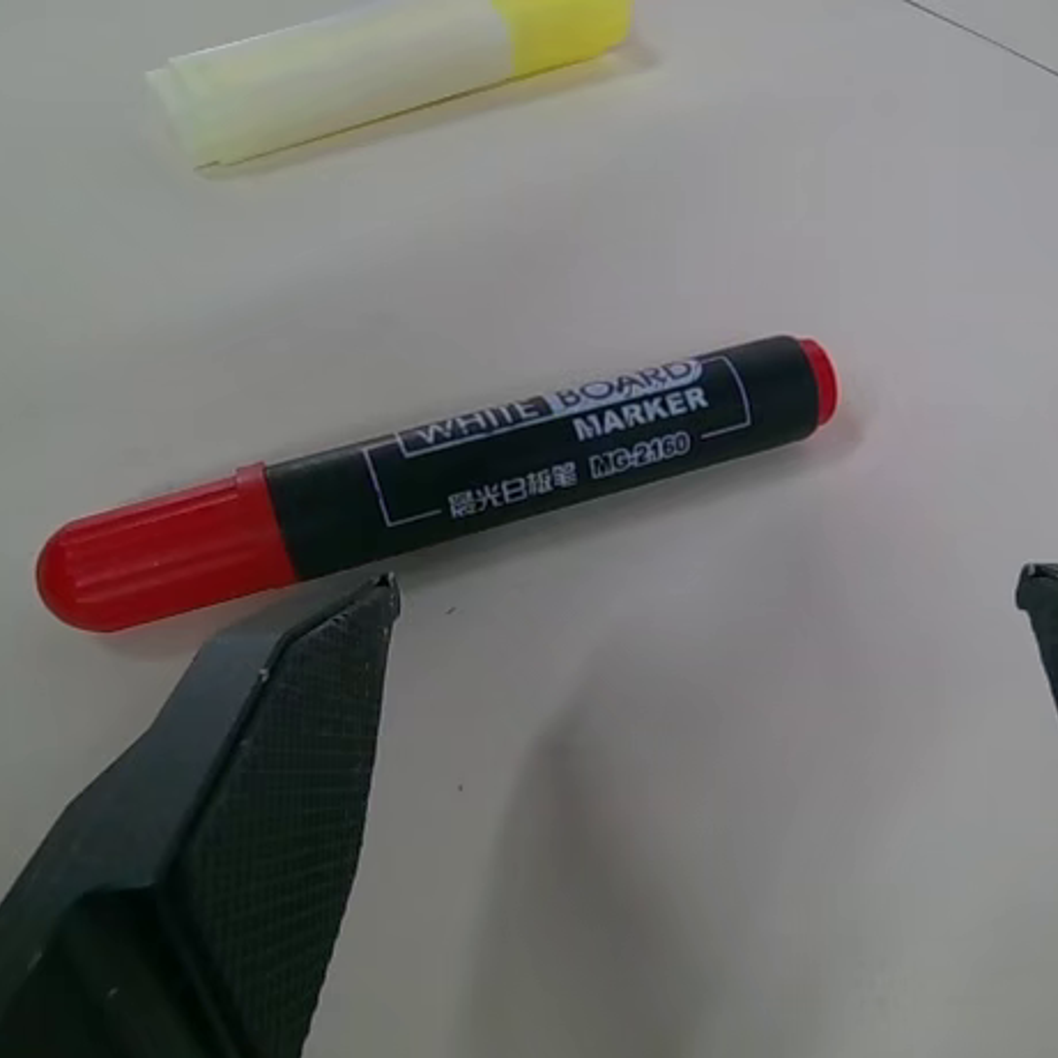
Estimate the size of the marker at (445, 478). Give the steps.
Actual span ~ 12.1 cm
Opposite edges: (41, 586), (836, 374)
Span in pixels = sqrt((836 - 41)**2 + (586 - 374)**2) = 823 px
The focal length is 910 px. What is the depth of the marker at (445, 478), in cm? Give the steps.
Depth = focal length * actual span / span in pixels = 910 * 12.1 / 823 = 13.4 cm
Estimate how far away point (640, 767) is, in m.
0.119
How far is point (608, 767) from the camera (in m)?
0.119
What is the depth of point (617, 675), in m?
0.129
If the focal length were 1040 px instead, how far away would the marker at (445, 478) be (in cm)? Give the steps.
Depth = focal length * actual span / span in pixels = 1040 * 12.1 / 823 = 15.3 cm
